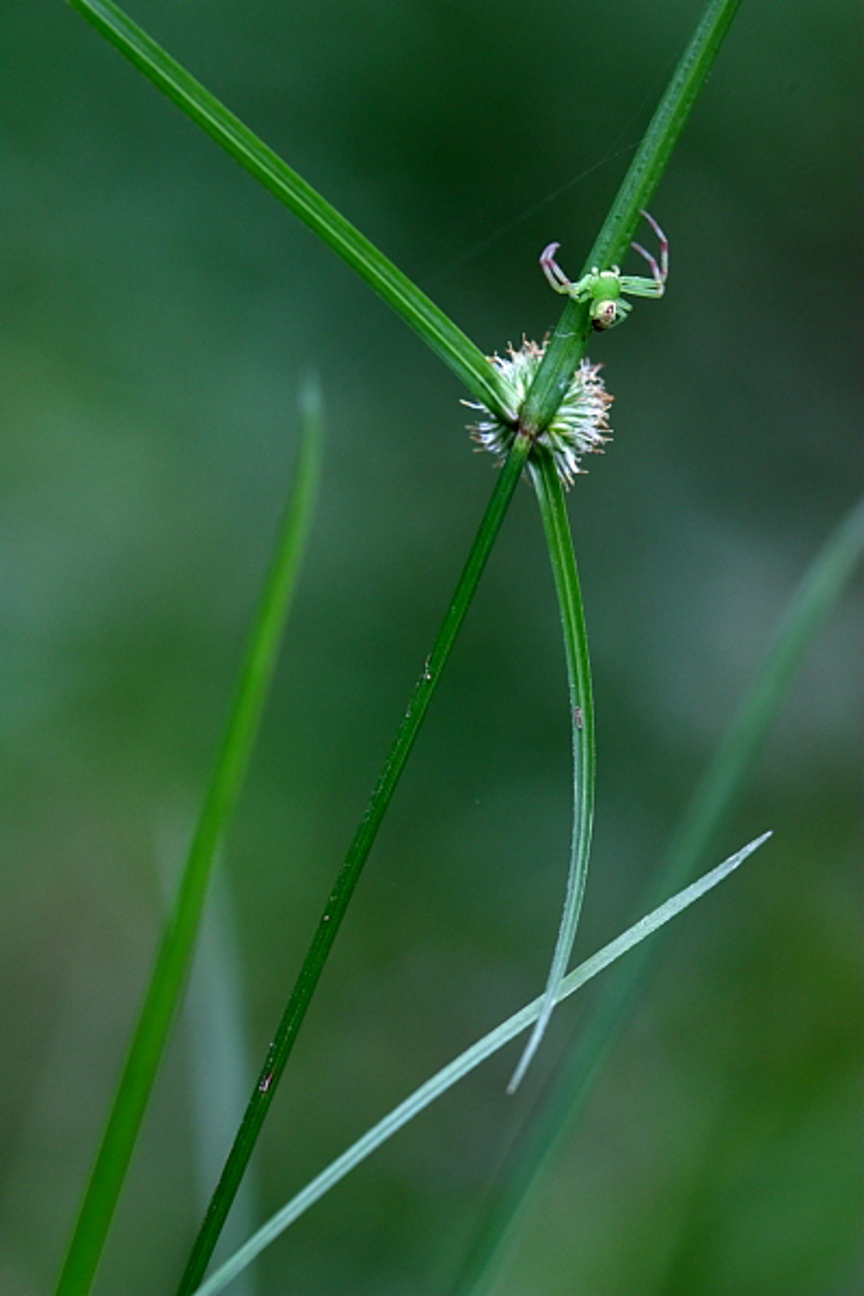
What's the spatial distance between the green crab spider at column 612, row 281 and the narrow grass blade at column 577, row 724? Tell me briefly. Around 2.8 cm, point to point.
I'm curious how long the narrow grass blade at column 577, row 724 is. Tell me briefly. Maybe 3.8 cm.
